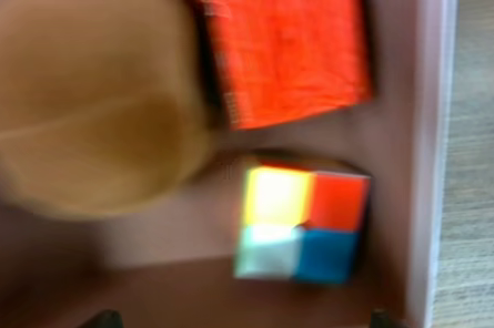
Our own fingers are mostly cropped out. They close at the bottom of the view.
Find the offset of the plush from the fingertip point, expressed in the gripper frame. Give it in inches.
2.0 inches left; 2.3 inches up; 1.4 inches forward
Would moving the gripper 2 inches in its pointing direction leave it still before the two-by-two puzzle cube? (Y/N)
Y
Where do I need to move, side to side and up and down, to be pointing at the two-by-two puzzle cube? Give it in inches.
1.0 inches right; 0.2 inches up
